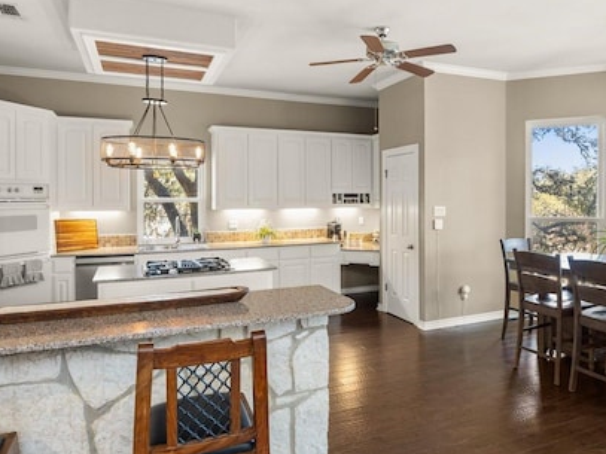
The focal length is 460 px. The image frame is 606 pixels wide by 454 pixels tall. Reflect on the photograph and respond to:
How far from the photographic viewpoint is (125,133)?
5.53 metres

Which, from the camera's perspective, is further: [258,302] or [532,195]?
[532,195]

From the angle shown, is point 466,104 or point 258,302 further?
point 466,104

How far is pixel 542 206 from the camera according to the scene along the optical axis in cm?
515

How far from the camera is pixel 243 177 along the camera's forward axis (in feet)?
19.6

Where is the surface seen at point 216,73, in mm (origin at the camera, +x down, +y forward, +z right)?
(-1382, 4184, -766)

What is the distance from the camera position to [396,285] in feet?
18.3

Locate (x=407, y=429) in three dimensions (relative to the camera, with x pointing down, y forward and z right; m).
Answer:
(1.26, 2.88, 0.65)

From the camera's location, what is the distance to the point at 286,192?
20.2 feet

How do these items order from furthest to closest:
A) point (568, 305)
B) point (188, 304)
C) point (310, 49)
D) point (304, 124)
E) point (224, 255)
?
point (304, 124) → point (224, 255) → point (310, 49) → point (568, 305) → point (188, 304)

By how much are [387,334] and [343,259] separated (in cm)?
161

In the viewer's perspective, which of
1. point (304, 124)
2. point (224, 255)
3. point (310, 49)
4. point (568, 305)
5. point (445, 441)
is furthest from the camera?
point (304, 124)

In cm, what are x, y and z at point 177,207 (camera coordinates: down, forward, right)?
(-25, 593, -155)

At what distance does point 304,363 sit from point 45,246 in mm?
3913

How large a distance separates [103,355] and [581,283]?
337cm

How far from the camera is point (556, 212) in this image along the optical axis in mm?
5086

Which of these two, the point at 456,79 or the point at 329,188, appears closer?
the point at 456,79

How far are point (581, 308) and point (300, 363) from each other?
263 cm

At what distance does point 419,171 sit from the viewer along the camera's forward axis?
199 inches

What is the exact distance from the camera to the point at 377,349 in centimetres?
441

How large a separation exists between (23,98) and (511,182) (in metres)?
5.62

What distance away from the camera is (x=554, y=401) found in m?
3.18

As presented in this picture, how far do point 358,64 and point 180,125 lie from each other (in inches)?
93.6
